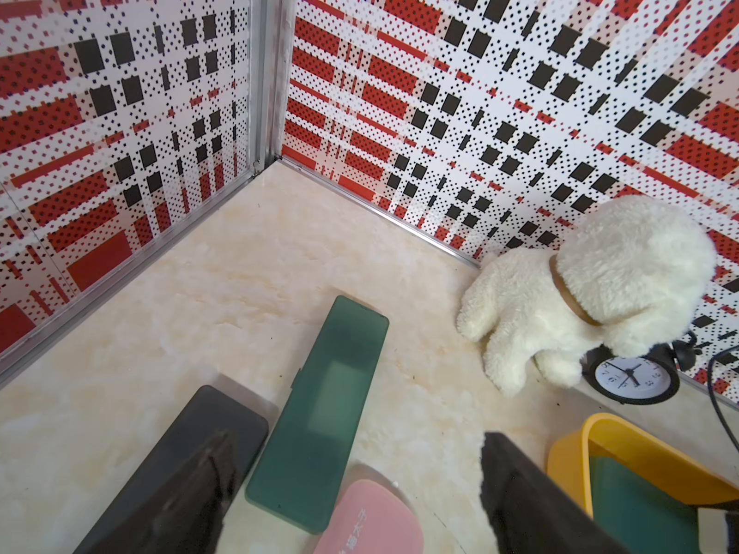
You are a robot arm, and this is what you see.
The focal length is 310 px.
(1) To tow the yellow tub at (608, 435) further from the centre of the photo, which side of it should the rope be tied to, right or left?
Solution: right
(2) Sweeping your eyes across from the right edge, would the yellow tub at (608, 435) be seen after or before the midpoint?
Solution: before
